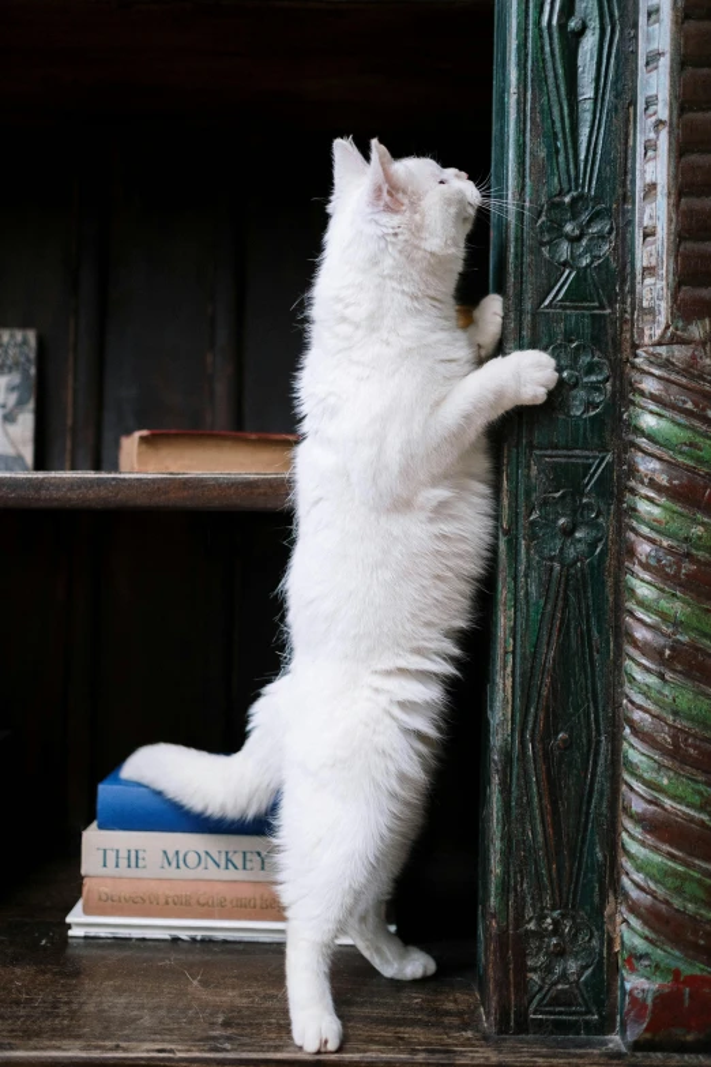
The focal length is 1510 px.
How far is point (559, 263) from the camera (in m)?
0.951
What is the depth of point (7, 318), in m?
1.259
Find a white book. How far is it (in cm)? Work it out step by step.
Position in the image: (173, 928)
Edges: (67, 920), (350, 942)
Size in the image = √((350 − 67)² + (942 − 920)²) = 284 px
Real size ≈ 20.4 cm
Distance from the camera = focal length × real size ÷ size in the image = 1510 × 20.4 ÷ 284 = 108.5 cm
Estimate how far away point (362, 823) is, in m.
0.961
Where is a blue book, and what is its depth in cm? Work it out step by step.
Position in the image: (162, 812)
Edges: (97, 800), (270, 831)
Size in the image = √((270 − 97)² + (831 − 800)²) = 176 px
Real size ≈ 12.7 cm
Distance from the camera = focal length × real size ÷ size in the image = 1510 × 12.7 ÷ 176 = 109.0 cm
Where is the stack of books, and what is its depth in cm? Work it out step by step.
Position in the image: (173, 872)
Edges: (83, 851), (277, 897)
Size in the image = √((277 − 83)² + (897 − 851)²) = 199 px
Real size ≈ 14.3 cm
Distance from the camera = focal length × real size ÷ size in the image = 1510 × 14.3 ÷ 199 = 108.5 cm
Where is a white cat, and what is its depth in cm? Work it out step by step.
Position in the image: (368, 563)
Edges: (307, 1047), (429, 161)
Size in the image = √((429 − 307)² + (1047 − 161)²) = 894 px
Real size ≈ 57.9 cm
Distance from the camera = focal length × real size ÷ size in the image = 1510 × 57.9 ÷ 894 = 97.8 cm
